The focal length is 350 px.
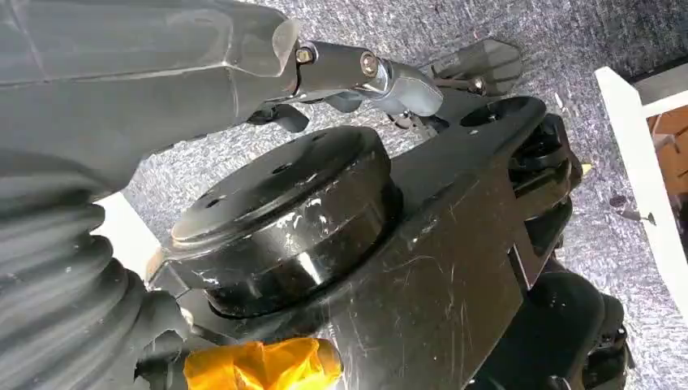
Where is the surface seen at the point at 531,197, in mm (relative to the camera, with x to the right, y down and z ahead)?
(102, -2, 197)

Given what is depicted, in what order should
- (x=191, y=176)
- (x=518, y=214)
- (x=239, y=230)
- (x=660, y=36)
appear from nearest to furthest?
(x=239, y=230) < (x=518, y=214) < (x=660, y=36) < (x=191, y=176)

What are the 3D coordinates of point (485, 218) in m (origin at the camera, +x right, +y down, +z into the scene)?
(0.066, 0.009, 0.172)

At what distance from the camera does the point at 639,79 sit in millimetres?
464

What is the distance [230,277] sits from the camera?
12.6 cm

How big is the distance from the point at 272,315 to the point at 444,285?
0.075 m

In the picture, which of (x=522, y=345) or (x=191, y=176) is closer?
(x=522, y=345)

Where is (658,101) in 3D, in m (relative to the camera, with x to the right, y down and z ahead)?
(0.343, -0.111, 0.387)

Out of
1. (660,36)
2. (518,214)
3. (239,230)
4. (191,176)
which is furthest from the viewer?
(191,176)

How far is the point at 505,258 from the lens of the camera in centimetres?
18.2

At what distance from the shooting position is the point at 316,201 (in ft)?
0.408

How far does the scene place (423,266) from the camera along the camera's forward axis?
0.482 feet

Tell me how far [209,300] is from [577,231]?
671 mm

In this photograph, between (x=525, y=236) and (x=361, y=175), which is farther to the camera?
(x=525, y=236)

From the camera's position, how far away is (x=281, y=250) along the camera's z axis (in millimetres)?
123

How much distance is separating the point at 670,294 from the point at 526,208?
686 millimetres

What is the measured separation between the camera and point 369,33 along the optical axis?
563 millimetres

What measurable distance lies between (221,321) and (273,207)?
5.7 centimetres

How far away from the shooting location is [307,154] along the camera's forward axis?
5.70 inches

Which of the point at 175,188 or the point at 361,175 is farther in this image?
the point at 175,188

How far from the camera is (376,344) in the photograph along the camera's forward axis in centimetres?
13.7

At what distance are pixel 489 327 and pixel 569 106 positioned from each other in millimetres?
483

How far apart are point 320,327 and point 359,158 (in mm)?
64
